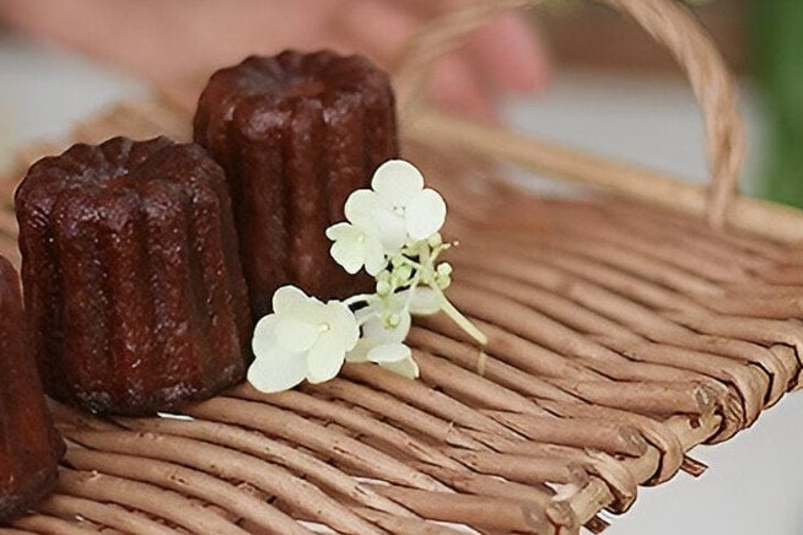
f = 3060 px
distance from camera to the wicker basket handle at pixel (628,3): 63.4 cm
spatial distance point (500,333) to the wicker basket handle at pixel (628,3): 7.6 cm
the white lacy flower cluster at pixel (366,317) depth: 60.4 cm
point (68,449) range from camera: 59.5 cm
